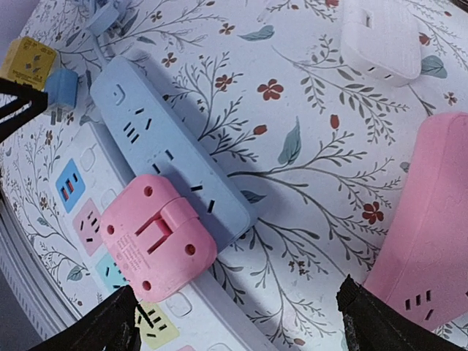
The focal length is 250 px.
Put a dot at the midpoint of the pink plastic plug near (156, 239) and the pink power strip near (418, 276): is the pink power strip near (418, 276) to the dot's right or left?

right

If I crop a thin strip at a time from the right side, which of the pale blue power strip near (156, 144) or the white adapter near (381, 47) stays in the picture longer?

the pale blue power strip

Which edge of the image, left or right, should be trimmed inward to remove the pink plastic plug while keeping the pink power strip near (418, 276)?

left

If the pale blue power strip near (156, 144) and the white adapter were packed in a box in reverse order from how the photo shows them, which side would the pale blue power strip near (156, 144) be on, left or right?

right

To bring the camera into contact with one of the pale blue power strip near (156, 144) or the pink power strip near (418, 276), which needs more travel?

the pale blue power strip

